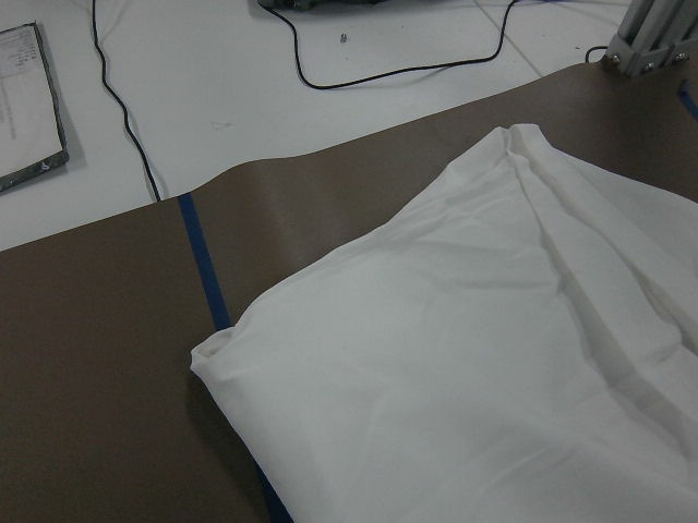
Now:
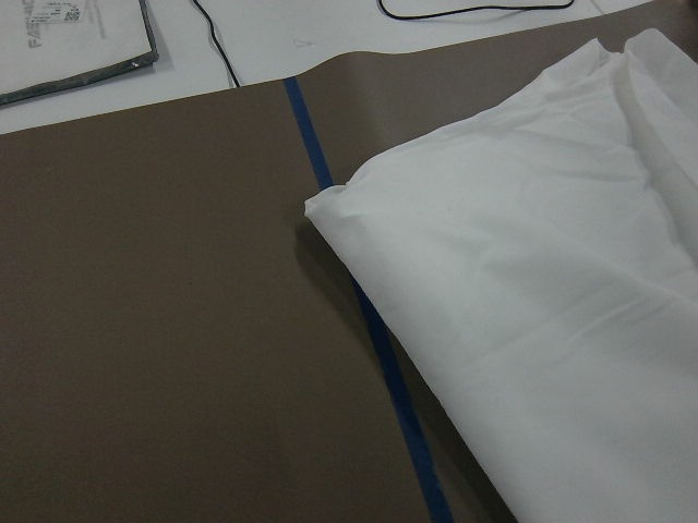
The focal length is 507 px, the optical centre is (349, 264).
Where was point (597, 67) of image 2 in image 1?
[503, 156]
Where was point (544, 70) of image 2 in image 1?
[448, 165]
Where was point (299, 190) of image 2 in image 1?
[193, 329]
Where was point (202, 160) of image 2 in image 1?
[88, 305]
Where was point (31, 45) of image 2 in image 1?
out of view
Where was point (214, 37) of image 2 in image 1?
[127, 126]
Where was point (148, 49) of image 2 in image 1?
[59, 148]
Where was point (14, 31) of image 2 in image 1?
out of view
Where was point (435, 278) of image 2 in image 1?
[326, 438]
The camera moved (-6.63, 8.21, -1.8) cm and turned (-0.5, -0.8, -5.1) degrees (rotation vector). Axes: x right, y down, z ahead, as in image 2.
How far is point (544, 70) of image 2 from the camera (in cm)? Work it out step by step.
Same point in image 1: (448, 165)
Lens distortion: small
Without the rotation = (448, 165) rotated by (0.5, 0.8, 5.1) degrees = (464, 170)
Shift in y = 170 - 70 = 100 px
Pixels from centre = 170 - 264 = -94 px
Depth = (focal length * move down - pixels from centre * move ahead) / shift = (507 * 8.21 - (-94) * (-1.8)) / 100 = (4162.47 - 169.2) / 100 = 3993.27 / 100 = 39.9 cm
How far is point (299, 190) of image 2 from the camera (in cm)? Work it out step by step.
Same point in image 1: (193, 329)
Lens distortion: small
Without the rotation = (193, 329) rotated by (0.5, 0.8, 5.1) degrees = (196, 311)
Shift in y = 311 - 190 = 121 px
Pixels from centre = 311 - 264 = 47 px
Depth = (focal length * move down - pixels from centre * move ahead) / shift = (507 * 8.21 - 47 * (-1.8)) / 121 = (4162.47 - (-84.6)) / 121 = 4247.07 / 121 = 35.1 cm
